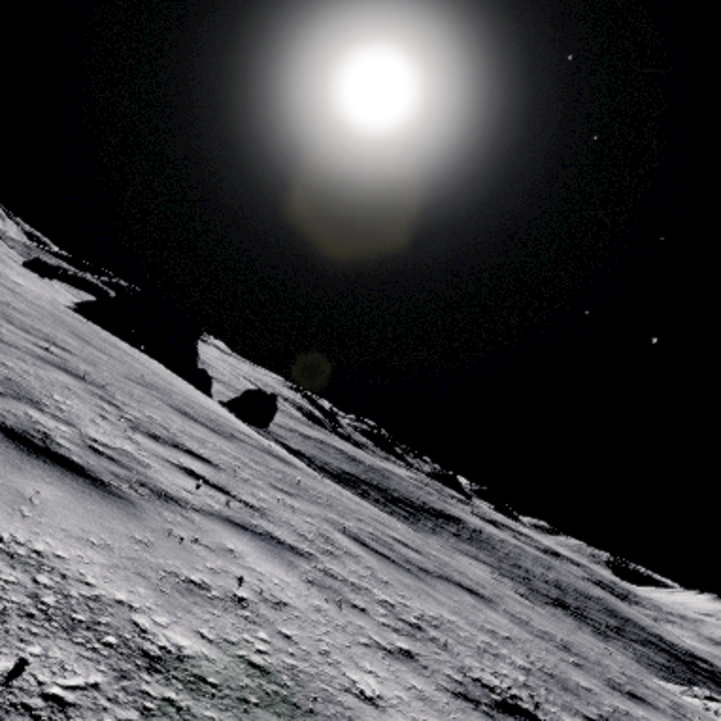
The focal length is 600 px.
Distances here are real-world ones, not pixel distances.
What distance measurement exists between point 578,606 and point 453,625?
60310mm

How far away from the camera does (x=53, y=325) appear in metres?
11.9

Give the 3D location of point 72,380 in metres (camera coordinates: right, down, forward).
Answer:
(-3.44, 0.26, 6.88)

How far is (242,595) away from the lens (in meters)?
3.09

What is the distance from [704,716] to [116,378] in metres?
10.2

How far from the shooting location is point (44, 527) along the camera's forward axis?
2596mm

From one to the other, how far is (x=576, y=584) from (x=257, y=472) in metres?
70.3

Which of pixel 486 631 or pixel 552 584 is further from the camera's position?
pixel 552 584

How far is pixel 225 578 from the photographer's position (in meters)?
3.20

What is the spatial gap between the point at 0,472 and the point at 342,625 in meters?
2.16

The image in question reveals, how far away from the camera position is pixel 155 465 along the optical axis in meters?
5.00

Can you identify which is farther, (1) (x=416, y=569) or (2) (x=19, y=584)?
(1) (x=416, y=569)

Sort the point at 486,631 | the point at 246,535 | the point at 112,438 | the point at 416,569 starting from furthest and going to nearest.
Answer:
1. the point at 416,569
2. the point at 486,631
3. the point at 112,438
4. the point at 246,535

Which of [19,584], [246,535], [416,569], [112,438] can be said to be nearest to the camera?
[19,584]

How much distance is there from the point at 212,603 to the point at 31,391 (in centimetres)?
338

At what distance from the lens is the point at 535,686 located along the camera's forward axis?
15.6 feet

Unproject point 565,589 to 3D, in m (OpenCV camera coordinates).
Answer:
(20.89, 24.07, 62.29)

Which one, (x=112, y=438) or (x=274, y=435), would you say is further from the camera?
(x=274, y=435)

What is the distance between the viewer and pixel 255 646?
2571 mm

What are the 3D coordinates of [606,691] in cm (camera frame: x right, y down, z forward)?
(255, 349, 620)

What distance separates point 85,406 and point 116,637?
4.24m

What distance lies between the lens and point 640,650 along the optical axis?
52600 mm

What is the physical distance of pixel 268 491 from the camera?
6.75 m
